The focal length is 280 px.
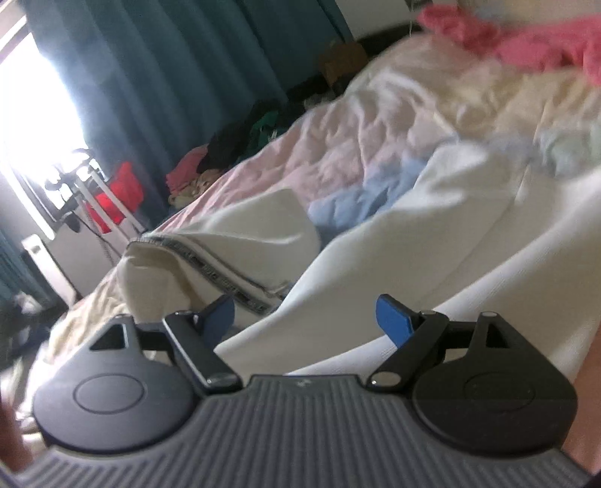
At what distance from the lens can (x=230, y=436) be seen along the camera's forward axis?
4.0 cm

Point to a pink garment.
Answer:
[526, 41]

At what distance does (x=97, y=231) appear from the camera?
0.945 metres

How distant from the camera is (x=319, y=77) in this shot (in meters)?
1.587

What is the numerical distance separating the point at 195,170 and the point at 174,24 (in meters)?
0.946

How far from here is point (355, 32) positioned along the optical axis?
62.65 inches

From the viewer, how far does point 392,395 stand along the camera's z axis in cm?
5.2

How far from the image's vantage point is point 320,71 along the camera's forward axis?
1.579 meters

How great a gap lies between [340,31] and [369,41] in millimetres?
262

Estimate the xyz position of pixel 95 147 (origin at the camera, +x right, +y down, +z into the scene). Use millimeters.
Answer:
(-1165, -521, 1155)

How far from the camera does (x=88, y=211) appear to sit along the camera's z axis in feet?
3.017

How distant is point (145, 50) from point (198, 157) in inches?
30.40

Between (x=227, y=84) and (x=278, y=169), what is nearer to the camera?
(x=278, y=169)

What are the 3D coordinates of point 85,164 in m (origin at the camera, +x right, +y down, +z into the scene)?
(-1.019, -0.354, 0.951)

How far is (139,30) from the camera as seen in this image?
40.93 inches

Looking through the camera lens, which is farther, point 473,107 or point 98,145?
point 98,145

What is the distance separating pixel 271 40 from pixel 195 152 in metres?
0.866

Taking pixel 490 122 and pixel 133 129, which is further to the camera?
pixel 133 129
